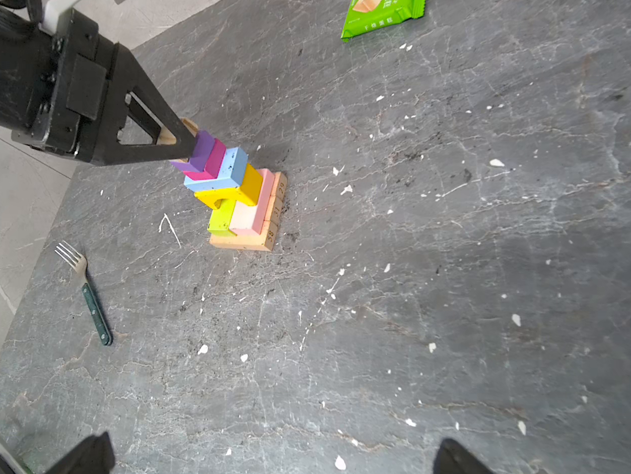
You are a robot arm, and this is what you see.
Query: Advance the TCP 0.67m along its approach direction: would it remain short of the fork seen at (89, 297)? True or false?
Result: False
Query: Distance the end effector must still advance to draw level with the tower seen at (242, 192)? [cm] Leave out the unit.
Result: 23.1
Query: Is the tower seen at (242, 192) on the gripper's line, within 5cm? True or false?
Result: True
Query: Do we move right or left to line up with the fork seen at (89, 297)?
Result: left
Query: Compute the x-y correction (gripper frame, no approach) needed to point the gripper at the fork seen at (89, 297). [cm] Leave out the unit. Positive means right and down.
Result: [-24.7, 16.5]
